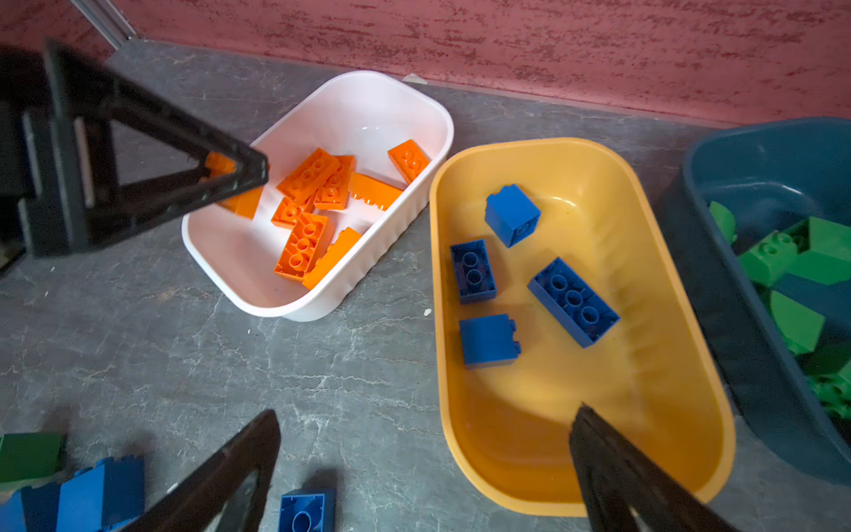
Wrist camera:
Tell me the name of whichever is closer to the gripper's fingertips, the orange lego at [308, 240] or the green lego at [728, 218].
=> The orange lego.
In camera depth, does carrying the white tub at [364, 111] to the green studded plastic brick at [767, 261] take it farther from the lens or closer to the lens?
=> Closer.
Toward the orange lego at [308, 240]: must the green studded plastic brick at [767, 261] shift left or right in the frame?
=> Left.
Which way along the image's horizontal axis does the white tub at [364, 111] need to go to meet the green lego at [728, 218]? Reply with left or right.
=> Right.
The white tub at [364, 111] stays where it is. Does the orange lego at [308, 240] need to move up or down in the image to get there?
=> Up.
